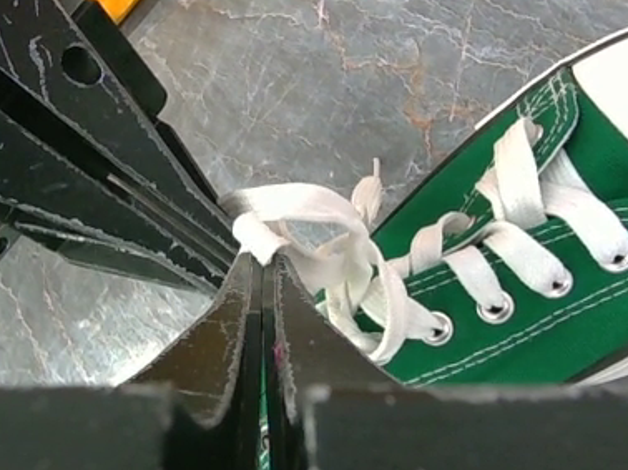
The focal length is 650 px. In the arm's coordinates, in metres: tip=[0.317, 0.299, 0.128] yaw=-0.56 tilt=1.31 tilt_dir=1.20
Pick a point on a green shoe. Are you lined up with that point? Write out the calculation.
Green shoe: pixel (618, 218)
Where the gripper would land, going straight down: (350, 298)
Gap right in the image ≈ 0.067 m
Gap up in the image ≈ 0.016 m
Image right, in the arm's axes = (cos(yaw), sin(yaw)) = (cos(-0.56), sin(-0.56)) = (0.847, -0.531)
Image up, in the arm's axes = (-sin(yaw), cos(yaw)) = (0.531, 0.847)
Move = gap right × image right + gap up × image up = 0.067 × (0.847, -0.531) + 0.016 × (0.531, 0.847) = (0.065, -0.022) m
Target = tip + move = (0.317, 0.299) + (0.065, -0.022) = (0.382, 0.277) m
Length of the move = √(0.065² + (-0.022)²) = 0.069 m
Lined up (within 0.02 m)? 0.069 ≥ 0.02, so no
